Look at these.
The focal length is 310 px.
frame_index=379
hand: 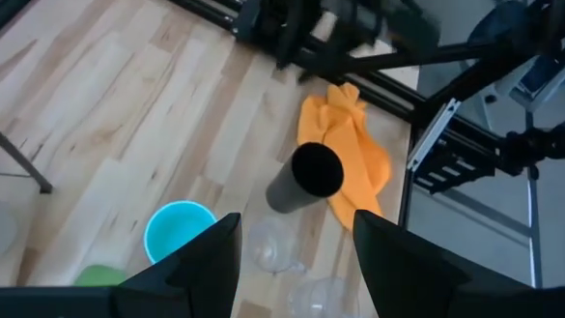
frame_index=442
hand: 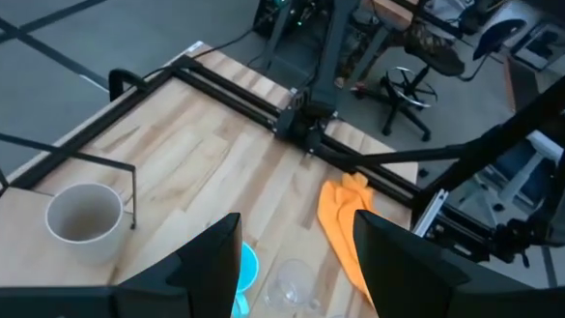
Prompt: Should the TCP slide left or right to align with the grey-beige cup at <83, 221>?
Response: Left.

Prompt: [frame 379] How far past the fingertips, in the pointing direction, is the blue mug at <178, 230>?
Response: Roughly 27.5 centimeters.

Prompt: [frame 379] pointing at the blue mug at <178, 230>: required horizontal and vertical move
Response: Left by 13.3 centimeters, down by 16.7 centimeters.

